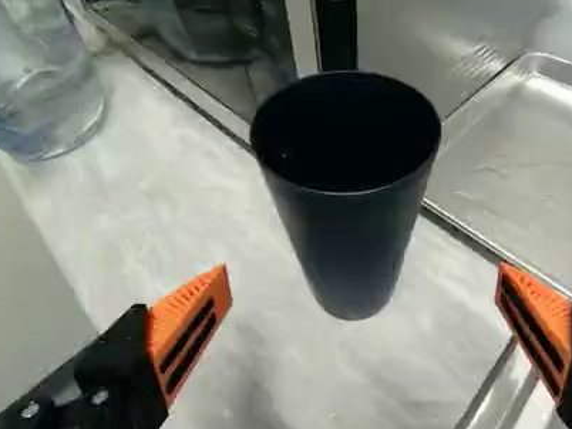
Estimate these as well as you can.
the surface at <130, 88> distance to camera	506 mm
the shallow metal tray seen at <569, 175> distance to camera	294 mm
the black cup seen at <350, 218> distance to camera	141 mm
